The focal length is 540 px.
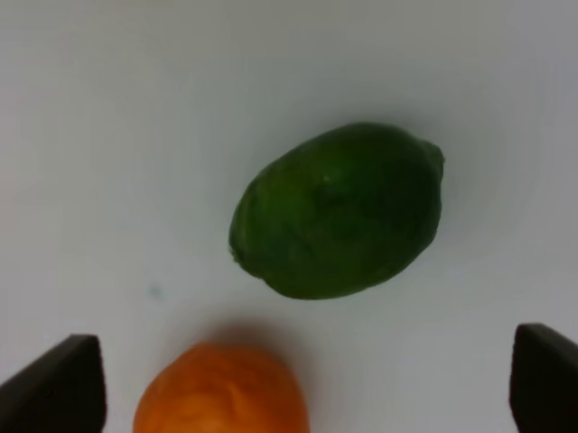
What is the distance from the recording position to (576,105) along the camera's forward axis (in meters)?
0.236

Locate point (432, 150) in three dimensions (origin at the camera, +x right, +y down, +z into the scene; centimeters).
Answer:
(5.9, -2.9, 22.5)

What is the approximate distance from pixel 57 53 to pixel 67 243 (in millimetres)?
87

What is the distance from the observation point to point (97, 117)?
25.3 cm

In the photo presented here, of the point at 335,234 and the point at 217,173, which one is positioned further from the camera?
the point at 217,173

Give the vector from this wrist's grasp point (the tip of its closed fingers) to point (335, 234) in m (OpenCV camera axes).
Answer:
(0.012, -0.025, 0.072)

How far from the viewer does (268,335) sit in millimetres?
256

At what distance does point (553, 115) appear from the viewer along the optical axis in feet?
0.779

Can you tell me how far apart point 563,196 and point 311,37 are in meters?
0.131

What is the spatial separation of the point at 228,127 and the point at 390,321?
0.381 feet

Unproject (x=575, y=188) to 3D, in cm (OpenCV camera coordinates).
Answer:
(12.5, -1.4, 23.9)

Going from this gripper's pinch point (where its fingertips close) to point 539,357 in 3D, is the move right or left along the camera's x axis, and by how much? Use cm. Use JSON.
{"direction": "right", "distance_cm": 4.4}

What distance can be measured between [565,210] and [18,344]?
0.859 ft

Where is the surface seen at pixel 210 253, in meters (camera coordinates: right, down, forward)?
(-0.036, 0.016, 0.255)

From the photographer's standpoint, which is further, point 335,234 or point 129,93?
point 129,93

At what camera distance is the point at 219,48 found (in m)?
0.246

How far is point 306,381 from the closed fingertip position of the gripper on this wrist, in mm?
144

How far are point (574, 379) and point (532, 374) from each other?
0.048ft

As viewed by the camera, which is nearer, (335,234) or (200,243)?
(335,234)

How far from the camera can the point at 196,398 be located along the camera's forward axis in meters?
0.219

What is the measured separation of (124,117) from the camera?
0.252 m

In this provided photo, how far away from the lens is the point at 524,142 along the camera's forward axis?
0.239m

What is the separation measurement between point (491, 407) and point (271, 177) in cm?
15.0

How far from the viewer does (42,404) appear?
0.310 ft

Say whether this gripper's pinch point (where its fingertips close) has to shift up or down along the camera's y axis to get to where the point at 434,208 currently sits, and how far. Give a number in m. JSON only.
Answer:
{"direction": "up", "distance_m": 0.035}
